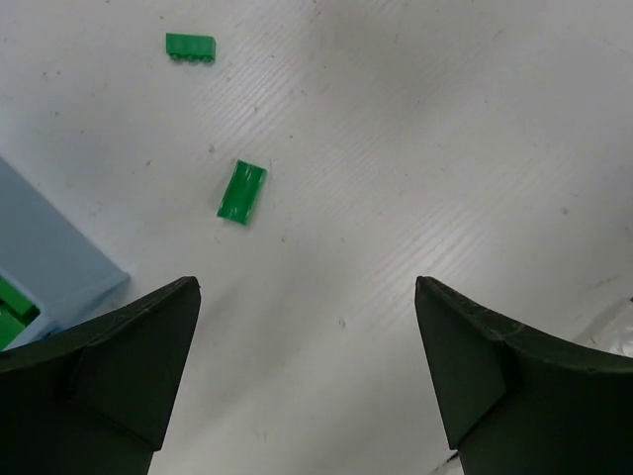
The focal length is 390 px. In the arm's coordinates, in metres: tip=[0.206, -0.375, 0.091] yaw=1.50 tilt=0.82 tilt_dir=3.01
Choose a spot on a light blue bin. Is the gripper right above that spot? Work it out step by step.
Light blue bin: pixel (49, 261)
Going straight down, the gripper lands at: (300, 261)
Error right in the image ~ -0.118 m
Error up in the image ~ 0.006 m
Image right, in the arm's axes = (cos(yaw), sin(yaw)) = (cos(1.50), sin(1.50)) = (0.071, 0.997)
Image up, in the arm's axes = (-sin(yaw), cos(yaw)) = (-0.997, 0.071)
Move = error right * image right + error up * image up = -0.118 * (0.071, 0.997) + 0.006 * (-0.997, 0.071) = (-0.014, -0.117) m
New position = tip + move = (0.206, -0.375) + (-0.014, -0.117) = (0.192, -0.492) m
Length of the move = sqrt((-0.014)**2 + (-0.117)**2) = 0.118 m
Lined up (within 0.02 m)? 0.118 >= 0.02, so no
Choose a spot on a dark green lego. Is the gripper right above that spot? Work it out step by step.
Dark green lego: pixel (183, 47)
Going straight down, the gripper lands at: (300, 261)
Error right in the image ~ -0.059 m
Error up in the image ~ 0.113 m
Image right, in the arm's axes = (cos(yaw), sin(yaw)) = (cos(1.50), sin(1.50)) = (0.071, 0.997)
Image up, in the arm's axes = (-sin(yaw), cos(yaw)) = (-0.997, 0.071)
Move = error right * image right + error up * image up = -0.059 * (0.071, 0.997) + 0.113 * (-0.997, 0.071) = (-0.117, -0.051) m
New position = tip + move = (0.206, -0.375) + (-0.117, -0.051) = (0.089, -0.426) m
Length of the move = sqrt((-0.117)**2 + (-0.051)**2) = 0.128 m
Lined up (within 0.02 m)? 0.128 >= 0.02, so no
